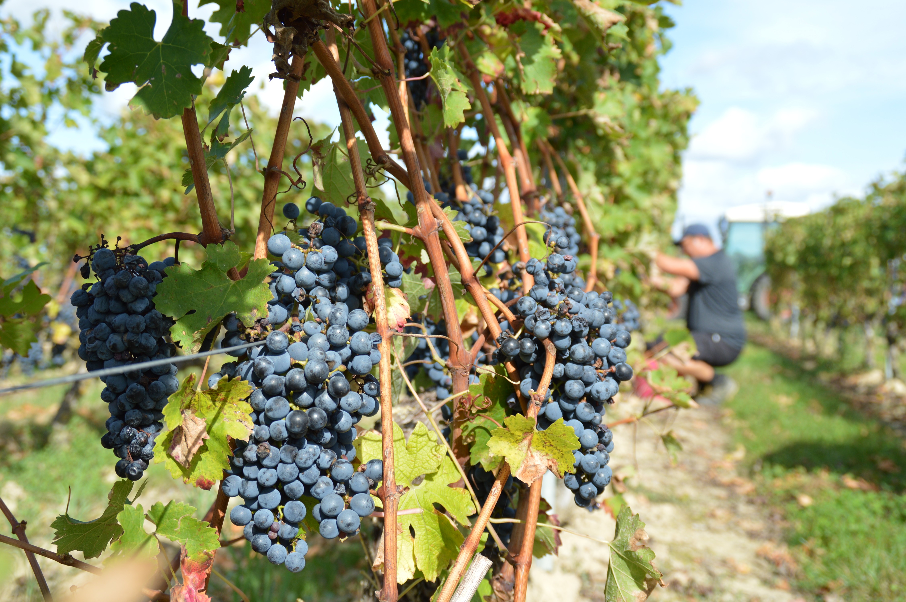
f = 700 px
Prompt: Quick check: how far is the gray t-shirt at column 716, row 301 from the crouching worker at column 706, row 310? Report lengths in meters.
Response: 0.08 m

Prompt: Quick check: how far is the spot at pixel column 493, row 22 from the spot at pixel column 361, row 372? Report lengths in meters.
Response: 0.82 m

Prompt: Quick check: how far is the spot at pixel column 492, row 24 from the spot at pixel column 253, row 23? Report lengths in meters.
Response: 0.54 m

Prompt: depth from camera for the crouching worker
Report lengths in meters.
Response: 4.14 m

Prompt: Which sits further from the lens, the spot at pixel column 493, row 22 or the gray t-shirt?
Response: The gray t-shirt

